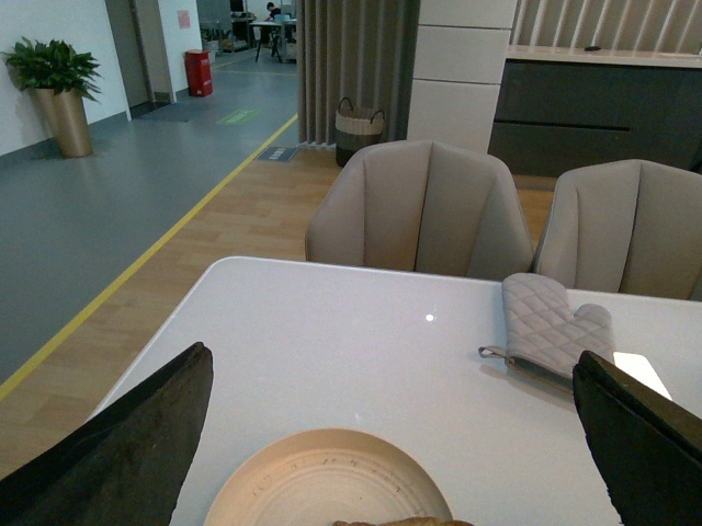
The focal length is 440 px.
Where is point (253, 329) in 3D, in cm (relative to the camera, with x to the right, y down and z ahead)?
(-14.5, 9.0, 65.8)

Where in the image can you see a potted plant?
(51, 65)

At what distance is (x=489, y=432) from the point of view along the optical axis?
1.641 ft

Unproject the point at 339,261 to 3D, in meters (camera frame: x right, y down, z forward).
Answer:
(-0.023, -0.016, 0.905)

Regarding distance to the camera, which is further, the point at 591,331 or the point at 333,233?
the point at 333,233

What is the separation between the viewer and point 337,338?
2.113ft

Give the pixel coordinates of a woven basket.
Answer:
(361, 126)

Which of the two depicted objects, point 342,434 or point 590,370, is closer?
point 590,370

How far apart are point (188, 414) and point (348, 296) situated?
26.33 inches

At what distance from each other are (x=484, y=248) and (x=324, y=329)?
0.38 meters

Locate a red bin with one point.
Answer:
[199,71]

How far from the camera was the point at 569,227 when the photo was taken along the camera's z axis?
809mm

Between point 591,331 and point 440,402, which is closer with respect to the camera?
point 440,402

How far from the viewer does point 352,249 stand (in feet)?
2.96

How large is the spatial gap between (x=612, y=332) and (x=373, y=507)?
43.0cm

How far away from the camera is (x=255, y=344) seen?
0.63m

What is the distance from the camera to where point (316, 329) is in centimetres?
66.2

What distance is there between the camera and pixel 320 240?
2.895 feet

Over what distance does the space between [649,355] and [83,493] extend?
73.2 cm

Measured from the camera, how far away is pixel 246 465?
42.0cm
